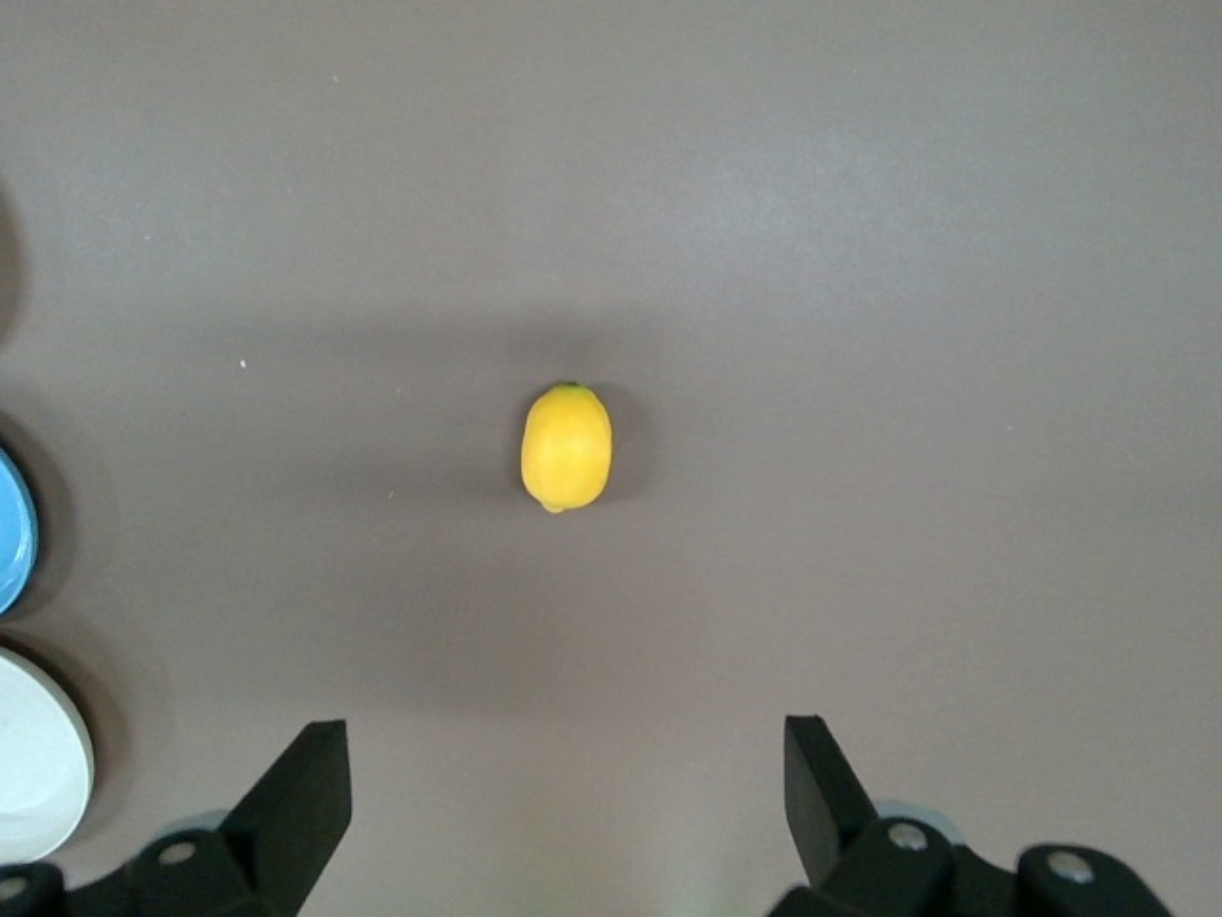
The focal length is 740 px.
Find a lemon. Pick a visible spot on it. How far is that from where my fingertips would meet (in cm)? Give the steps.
Where the fingertips would meet: at (567, 730), depth ≈ 16.4 cm
Lemon: at (566, 447), depth ≈ 48.7 cm
Ahead = object depth − fingertip depth = 48.7 − 16.4 = 32.3 cm
Right of the fingertips ≈ -2.2 cm
Down from the fingertips ≈ -6.9 cm
Total distance = √(ahead² + right² + down²) = √(32.3² + (-2.2)² + (-6.9)²) = 33.1 cm
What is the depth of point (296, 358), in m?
0.541
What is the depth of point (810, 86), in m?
0.472
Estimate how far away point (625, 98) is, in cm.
48.1
